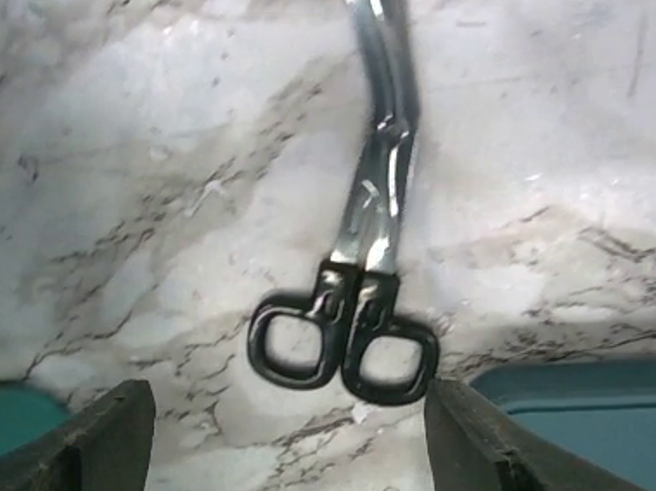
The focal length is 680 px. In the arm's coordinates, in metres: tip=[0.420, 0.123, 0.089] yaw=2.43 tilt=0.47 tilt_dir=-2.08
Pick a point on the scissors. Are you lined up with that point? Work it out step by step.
Scissors: at (348, 305)
Where the gripper would land: (316, 274)
Offset right in the image: about 0.010 m
Offset up in the image: about -0.010 m
Image right, in the arm's axes = (cos(yaw), sin(yaw)) = (cos(2.43), sin(2.43)) = (-0.757, 0.653)
Image up, in the arm's axes = (-sin(yaw), cos(yaw)) = (-0.653, -0.757)
Move = offset right * image right + offset up * image up = 0.010 * (-0.757, 0.653) + (-0.010) * (-0.653, -0.757) = (-0.001, 0.014) m
Target = tip + move = (0.420, 0.123) + (-0.001, 0.014) = (0.419, 0.137) m
Distance to move = sqrt((-0.001)^2 + 0.014^2) = 0.014 m
Lined up (within 0.02 m)? 0.014 < 0.02, so yes
